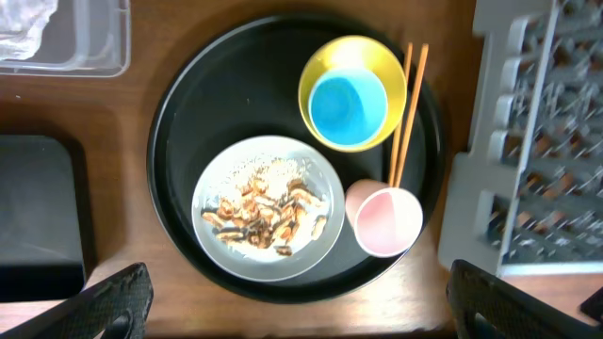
The remaining forward travel before the fingers are even with the yellow-green bowl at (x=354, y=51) is 27.8 cm.
The black tray at (x=229, y=103) sits 30.1 cm from the gripper's fingertips.
The yellow-green bowl is positioned to the gripper's right.
The up/down offset of the yellow-green bowl from the tool axis, in the tool frame, is 4.2 cm up.
Measured along the approach axis, the fingertips are short of the pink cup by 23.3 cm.
Horizontally, the pink cup is offset from the gripper to the right.
